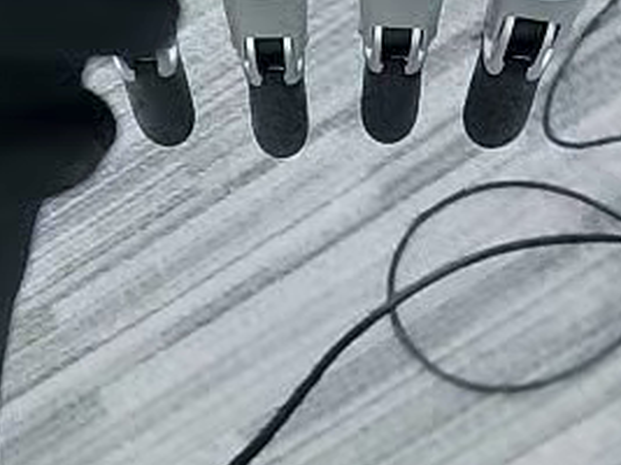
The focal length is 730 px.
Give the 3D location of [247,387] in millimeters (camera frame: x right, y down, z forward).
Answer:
(-56, 136, 635)

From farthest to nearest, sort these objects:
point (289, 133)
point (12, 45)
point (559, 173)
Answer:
point (559, 173) → point (289, 133) → point (12, 45)

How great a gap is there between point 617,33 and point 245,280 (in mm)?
384

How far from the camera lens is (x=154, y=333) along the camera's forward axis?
66.5cm

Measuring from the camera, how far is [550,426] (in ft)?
1.93

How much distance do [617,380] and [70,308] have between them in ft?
1.58

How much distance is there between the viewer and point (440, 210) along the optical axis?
2.164 feet

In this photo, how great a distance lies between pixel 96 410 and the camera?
2.137ft

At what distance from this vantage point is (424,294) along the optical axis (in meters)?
0.64

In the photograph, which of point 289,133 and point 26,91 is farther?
point 289,133

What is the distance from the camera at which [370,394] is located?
24.26 inches

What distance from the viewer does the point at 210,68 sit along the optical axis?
74.3 centimetres

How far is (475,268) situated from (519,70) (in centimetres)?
48.1

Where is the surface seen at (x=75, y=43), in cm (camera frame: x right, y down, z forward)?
(-1.9, -1.5, 5.9)

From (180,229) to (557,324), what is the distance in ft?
1.12

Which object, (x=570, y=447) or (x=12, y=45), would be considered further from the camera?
(x=570, y=447)

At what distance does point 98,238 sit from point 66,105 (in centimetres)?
67.1

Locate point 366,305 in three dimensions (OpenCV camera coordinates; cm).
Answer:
(4.7, 6.4, 64.2)

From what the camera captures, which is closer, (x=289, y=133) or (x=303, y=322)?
(x=289, y=133)

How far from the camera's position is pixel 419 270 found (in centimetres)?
64.4

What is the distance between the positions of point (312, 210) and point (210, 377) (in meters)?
0.18

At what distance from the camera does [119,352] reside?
665 mm

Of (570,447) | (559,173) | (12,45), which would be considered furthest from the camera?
(559,173)
